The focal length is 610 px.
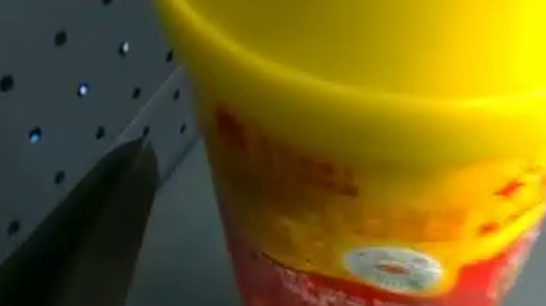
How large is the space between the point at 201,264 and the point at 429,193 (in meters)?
0.226

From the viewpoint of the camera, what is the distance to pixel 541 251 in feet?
0.894

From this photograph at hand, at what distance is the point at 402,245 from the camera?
8.3 centimetres

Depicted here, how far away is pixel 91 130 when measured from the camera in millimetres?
258

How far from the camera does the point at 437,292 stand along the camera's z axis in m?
0.094

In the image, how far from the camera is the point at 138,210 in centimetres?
11.7

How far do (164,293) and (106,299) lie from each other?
18.4cm

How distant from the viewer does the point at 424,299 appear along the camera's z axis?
9.6 centimetres

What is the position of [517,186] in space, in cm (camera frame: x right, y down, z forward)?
(3.1, 0.4, 7.5)

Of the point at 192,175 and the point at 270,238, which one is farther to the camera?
the point at 192,175

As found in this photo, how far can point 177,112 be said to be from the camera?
1.033ft

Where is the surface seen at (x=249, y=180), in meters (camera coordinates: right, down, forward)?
(-0.003, 0.004, 0.086)

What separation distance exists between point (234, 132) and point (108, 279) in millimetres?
39

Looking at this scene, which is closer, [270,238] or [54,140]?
[270,238]

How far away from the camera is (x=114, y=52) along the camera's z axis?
0.257 m

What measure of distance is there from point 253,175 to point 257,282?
36 mm

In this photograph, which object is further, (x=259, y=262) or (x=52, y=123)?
(x=52, y=123)
